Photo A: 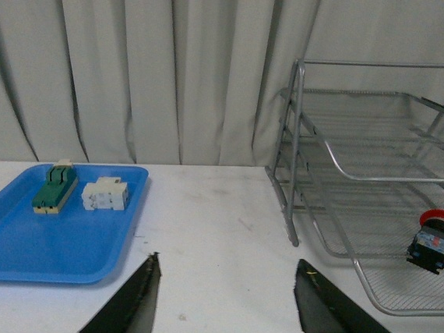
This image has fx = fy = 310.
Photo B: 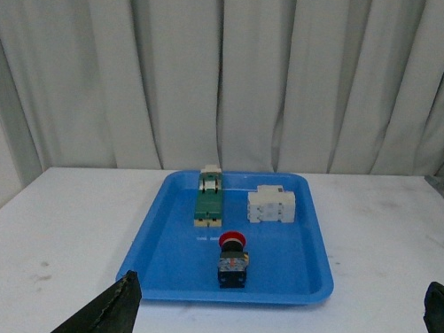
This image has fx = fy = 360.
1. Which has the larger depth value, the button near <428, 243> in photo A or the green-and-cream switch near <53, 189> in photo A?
the green-and-cream switch
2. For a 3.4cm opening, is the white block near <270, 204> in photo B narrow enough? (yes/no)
no
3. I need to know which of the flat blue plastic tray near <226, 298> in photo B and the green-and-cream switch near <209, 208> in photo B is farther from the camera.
the green-and-cream switch
